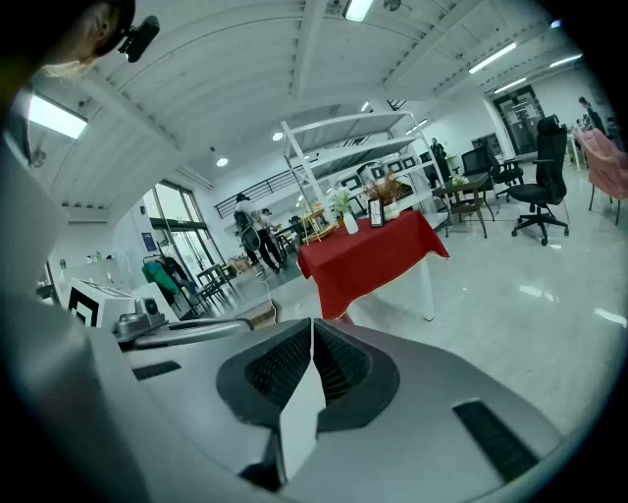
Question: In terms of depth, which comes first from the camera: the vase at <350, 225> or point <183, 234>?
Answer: the vase at <350, 225>

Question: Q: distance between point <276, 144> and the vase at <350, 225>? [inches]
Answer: 258.0 inches

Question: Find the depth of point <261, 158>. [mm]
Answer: 5538 millimetres

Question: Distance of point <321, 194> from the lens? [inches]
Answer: 54.2 inches

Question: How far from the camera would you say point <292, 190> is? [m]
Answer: 5.883 metres

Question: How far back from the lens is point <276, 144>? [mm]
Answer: 5449 millimetres

